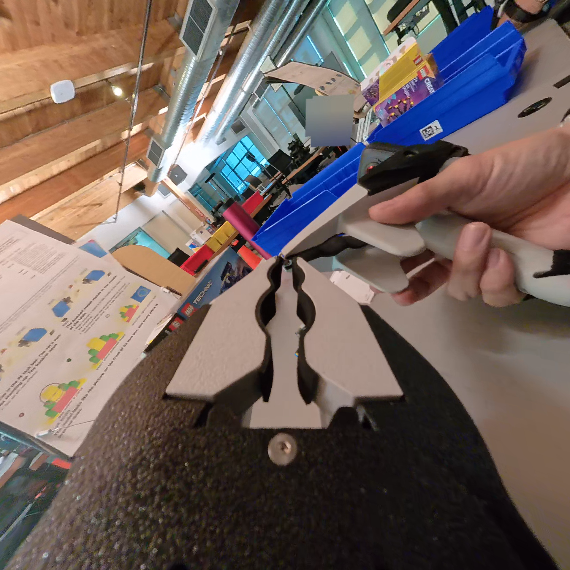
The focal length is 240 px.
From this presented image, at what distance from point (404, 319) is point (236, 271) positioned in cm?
33.0

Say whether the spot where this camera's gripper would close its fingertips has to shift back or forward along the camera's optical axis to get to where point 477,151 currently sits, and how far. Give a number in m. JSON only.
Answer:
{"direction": "forward", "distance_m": 0.227}

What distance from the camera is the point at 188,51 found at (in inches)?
132.65

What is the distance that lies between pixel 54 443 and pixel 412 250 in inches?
20.56

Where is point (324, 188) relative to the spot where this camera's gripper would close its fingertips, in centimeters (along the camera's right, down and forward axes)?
(10.7, -25.0, 50.0)

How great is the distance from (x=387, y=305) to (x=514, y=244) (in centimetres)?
14.4

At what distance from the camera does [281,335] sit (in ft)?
1.276

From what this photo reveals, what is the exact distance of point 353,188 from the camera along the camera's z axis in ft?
0.493

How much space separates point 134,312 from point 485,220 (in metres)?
0.522

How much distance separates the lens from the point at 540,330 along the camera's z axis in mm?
160

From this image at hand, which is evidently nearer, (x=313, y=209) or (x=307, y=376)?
(x=307, y=376)

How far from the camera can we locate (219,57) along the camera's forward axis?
4.697 metres

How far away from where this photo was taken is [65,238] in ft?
1.651

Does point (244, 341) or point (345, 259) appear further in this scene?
point (345, 259)

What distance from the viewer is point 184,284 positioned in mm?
506

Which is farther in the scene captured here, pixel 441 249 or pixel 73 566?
pixel 441 249

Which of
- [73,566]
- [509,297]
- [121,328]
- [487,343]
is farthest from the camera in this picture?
[121,328]

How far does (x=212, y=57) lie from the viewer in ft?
11.309

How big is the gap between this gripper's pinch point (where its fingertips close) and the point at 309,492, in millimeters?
121

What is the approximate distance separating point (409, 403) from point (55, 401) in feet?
1.698

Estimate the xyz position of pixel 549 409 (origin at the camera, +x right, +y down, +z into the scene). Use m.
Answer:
(0.146, 0.069, 0.132)

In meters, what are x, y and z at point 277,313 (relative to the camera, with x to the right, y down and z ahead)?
(-0.014, 0.054, 0.457)

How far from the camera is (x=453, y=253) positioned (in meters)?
0.149

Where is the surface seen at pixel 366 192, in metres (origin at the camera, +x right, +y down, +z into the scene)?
(0.049, -0.055, 0.144)

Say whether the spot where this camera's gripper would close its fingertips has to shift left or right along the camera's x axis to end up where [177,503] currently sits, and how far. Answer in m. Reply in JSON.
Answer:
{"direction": "left", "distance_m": 0.019}

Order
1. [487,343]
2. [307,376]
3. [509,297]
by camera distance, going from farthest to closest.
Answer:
[487,343]
[509,297]
[307,376]

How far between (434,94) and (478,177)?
0.557 m
